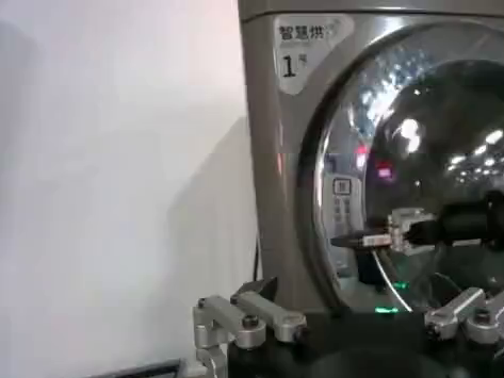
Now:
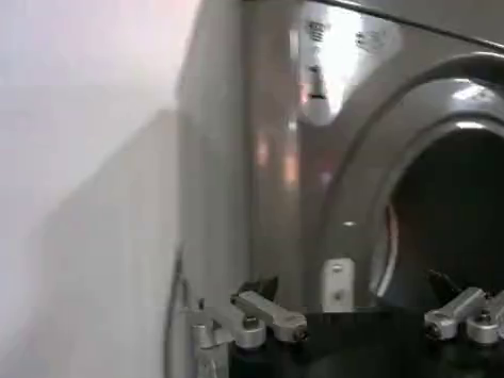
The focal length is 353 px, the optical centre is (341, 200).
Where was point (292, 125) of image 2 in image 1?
[274, 100]
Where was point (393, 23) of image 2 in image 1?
[345, 14]
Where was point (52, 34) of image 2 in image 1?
[163, 75]
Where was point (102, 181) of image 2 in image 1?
[202, 177]
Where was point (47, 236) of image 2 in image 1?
[170, 219]
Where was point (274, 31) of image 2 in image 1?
[258, 38]
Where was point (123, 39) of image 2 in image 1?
[208, 69]
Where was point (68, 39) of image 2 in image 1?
[173, 76]
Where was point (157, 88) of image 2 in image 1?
[234, 101]
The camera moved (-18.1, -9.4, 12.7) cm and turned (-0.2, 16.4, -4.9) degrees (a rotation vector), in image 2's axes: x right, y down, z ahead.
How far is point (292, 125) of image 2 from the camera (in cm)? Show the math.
Same point in image 1: (274, 100)
Lens distortion: small
With the camera's turn undone = (274, 100) rotated by (0.2, -16.4, 4.9) degrees = (170, 78)
Parallax in x = 170 - 292 = -122 px
Pixels from centre = 170 - 341 = -171 px
Depth = (focal length * move right - pixels from centre * move ahead) / parallax = (353 * (-18.1) - (-171) * 12.7) / (-122) = (-6389.3 - (-2171.7)) / (-122) = -4217.6 / (-122) = 34.6 cm
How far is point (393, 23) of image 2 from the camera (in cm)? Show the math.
Same point in image 1: (345, 14)
Lens distortion: small
With the camera's turn undone = (345, 14) rotated by (0.2, -16.4, 4.9) degrees = (258, 3)
Parallax in x = 258 - 393 = -135 px
Pixels from centre = 258 - 341 = -83 px
Depth = (focal length * move right - pixels from centre * move ahead) / parallax = (353 * (-18.1) - (-83) * 12.7) / (-135) = (-6389.3 - (-1054.1)) / (-135) = -5335.2 / (-135) = 39.5 cm
